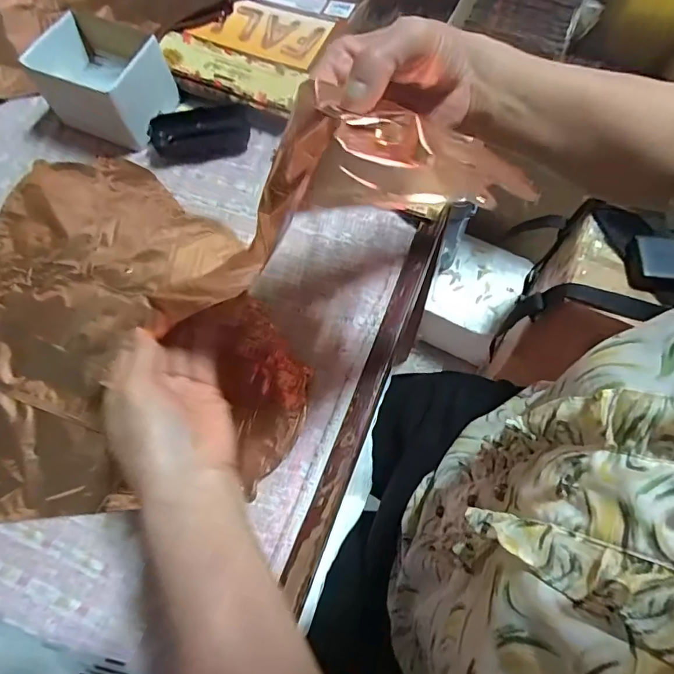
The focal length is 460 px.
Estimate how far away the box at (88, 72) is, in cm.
51.3
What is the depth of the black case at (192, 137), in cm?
51.4
